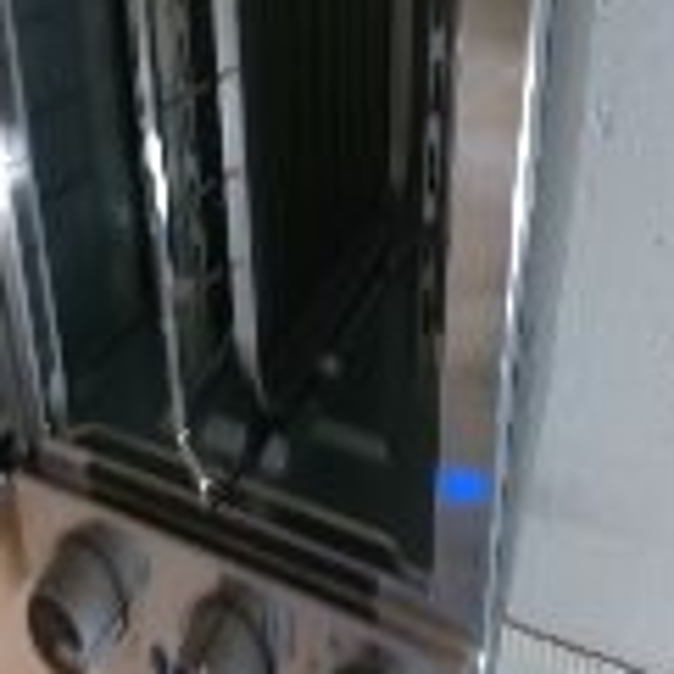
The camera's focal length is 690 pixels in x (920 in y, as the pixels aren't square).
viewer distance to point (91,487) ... 11.0 in
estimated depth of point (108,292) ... 12.7 in
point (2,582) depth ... 11.9 in
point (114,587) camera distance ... 10.6 in
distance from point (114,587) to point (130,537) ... 0.7 in
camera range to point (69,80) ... 11.3 in
